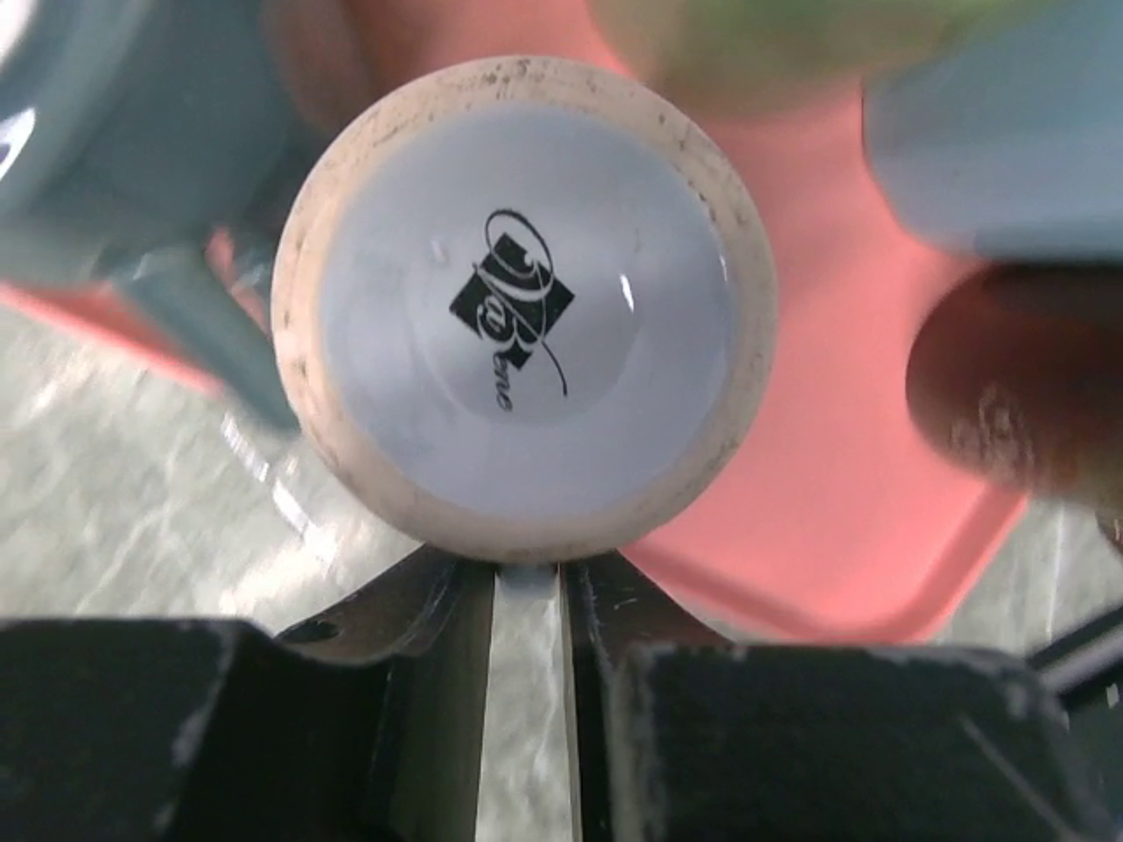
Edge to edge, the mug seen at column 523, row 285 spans 2.7 in.
